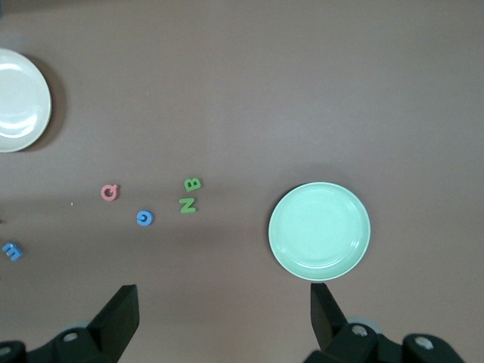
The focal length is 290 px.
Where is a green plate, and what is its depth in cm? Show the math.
Location: (320, 221)
Edge pixels: (268, 231), (370, 231)
Size in pixels = 370 - 268 = 102 px
Actual size ≈ 19.8 cm
Distance from the camera = focal length × actual size / size in pixels = 290 × 19.8 / 102 = 56.3 cm
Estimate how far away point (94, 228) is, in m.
0.615
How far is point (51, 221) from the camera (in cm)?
61.8
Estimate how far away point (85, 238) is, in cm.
61.8
